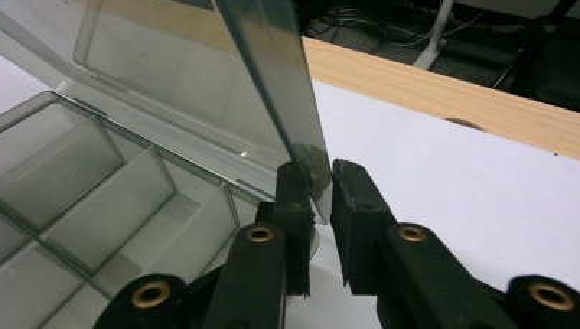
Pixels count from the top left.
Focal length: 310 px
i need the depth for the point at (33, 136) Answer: 7.8 inches
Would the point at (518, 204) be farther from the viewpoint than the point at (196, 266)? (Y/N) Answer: Y
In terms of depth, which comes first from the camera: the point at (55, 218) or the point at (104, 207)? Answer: the point at (104, 207)
